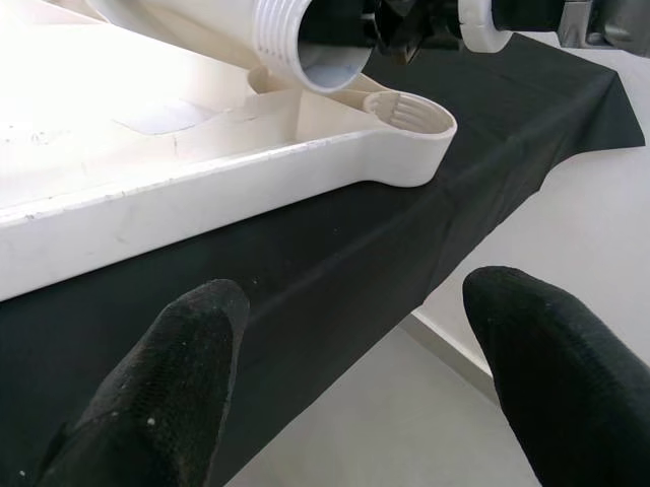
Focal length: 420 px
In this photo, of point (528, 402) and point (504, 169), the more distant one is point (504, 169).
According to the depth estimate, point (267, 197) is 218 mm from the camera.
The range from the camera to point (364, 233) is 230 mm.
